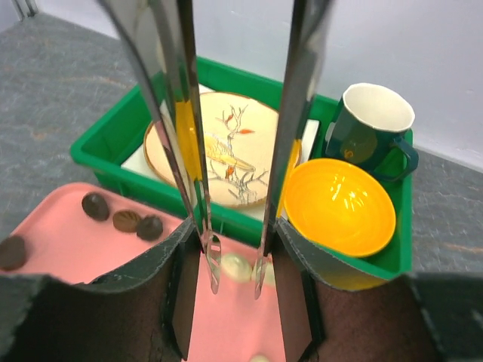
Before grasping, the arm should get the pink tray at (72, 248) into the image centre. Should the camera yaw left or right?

left

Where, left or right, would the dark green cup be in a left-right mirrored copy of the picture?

left

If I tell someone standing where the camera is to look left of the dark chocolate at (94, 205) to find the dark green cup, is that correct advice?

no

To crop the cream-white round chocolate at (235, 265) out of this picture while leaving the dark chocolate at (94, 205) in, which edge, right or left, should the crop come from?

right

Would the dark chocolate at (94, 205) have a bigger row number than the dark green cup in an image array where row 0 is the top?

yes

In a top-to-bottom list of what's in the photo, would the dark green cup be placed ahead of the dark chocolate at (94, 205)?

yes

